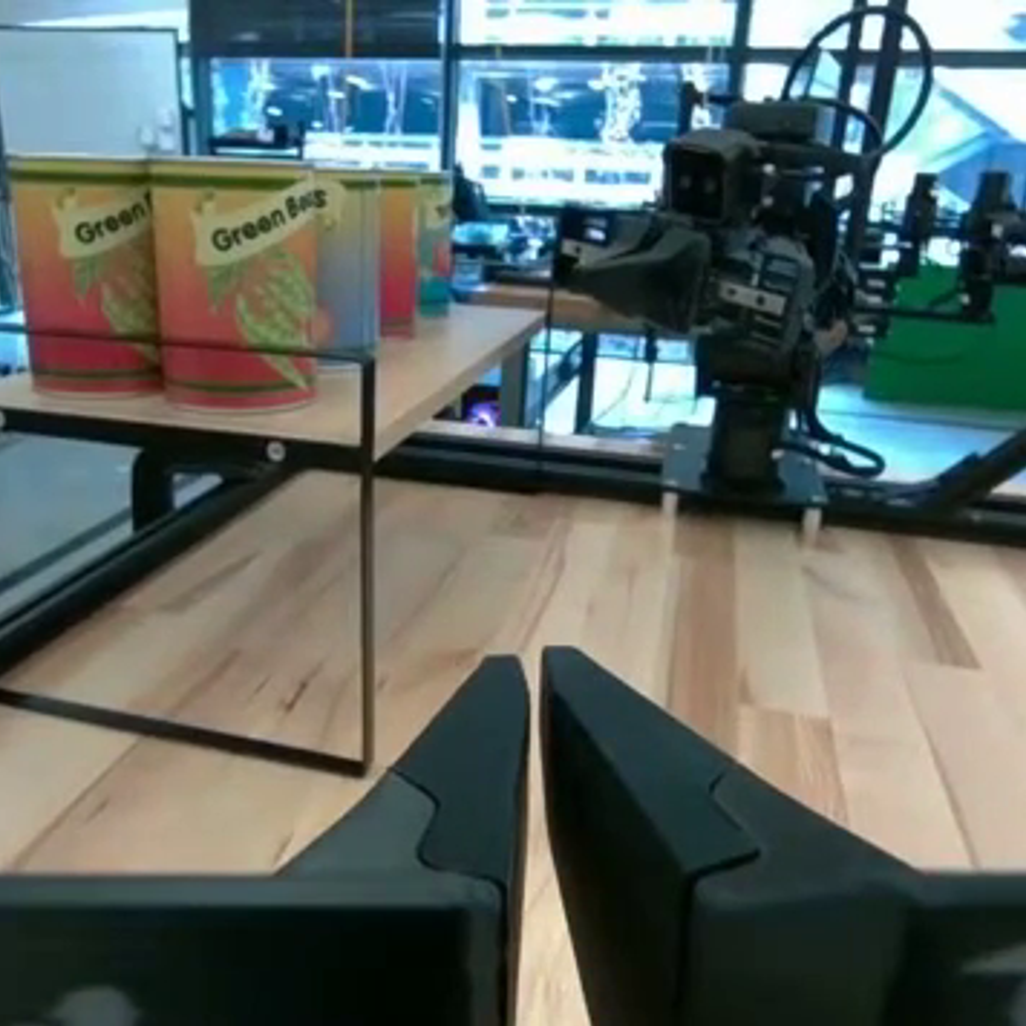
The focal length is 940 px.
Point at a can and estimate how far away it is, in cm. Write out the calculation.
Position in the image: (82, 197)
Edge pixels: (78, 158), (95, 393)
Apparent size = √((95 - 78)² + (393 - 158)²) = 236 px
Physical size ≈ 9.5 cm
Depth = focal length · physical size / apparent size = 940 · 9.5 / 236 = 37.8 cm
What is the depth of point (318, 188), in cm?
43.7
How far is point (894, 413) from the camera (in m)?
4.23
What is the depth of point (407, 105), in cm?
412.2
